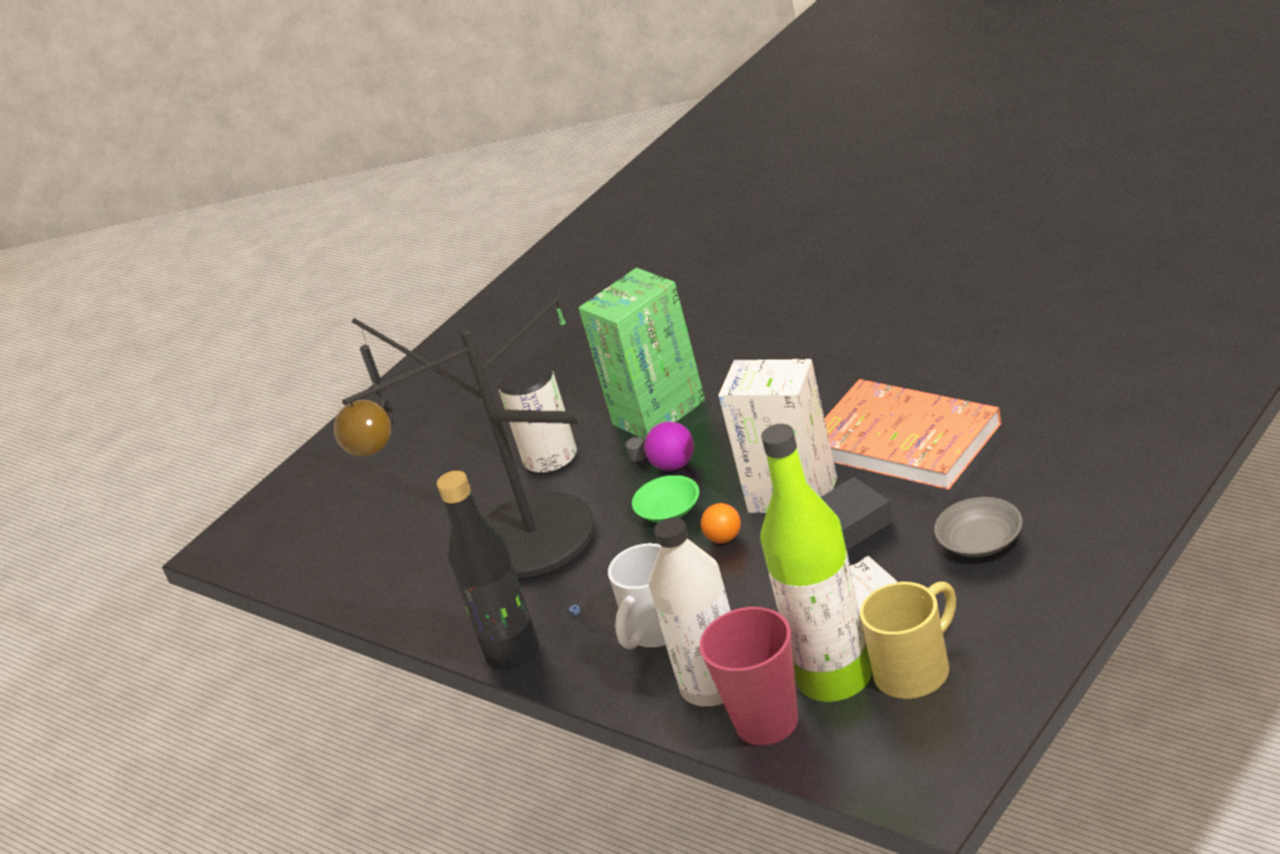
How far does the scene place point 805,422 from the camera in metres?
2.138

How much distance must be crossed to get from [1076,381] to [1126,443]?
0.133m

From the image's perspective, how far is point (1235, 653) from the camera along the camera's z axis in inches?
113.85

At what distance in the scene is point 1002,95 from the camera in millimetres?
2876

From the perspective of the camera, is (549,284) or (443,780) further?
(443,780)

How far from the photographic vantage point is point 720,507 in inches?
86.08

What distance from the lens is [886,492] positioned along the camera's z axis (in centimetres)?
221.1

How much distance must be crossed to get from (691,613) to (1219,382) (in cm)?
70.2

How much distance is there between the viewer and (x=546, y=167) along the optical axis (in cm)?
459.8

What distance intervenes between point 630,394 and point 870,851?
79.8 cm

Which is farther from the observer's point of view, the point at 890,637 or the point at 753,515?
the point at 753,515

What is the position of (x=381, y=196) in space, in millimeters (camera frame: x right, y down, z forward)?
(-598, -533, 4669)

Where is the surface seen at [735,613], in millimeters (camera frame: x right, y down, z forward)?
(92, 179, 1938)

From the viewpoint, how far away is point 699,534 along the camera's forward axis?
87.64 inches

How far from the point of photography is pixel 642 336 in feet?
7.633

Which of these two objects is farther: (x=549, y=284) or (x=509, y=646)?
(x=549, y=284)

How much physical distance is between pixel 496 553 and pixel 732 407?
0.305 m
